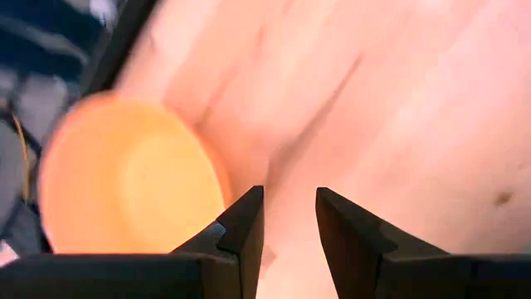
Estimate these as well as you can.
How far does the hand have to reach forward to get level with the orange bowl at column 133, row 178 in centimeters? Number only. 14.0
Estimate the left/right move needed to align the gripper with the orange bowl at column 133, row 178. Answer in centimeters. left 14.1
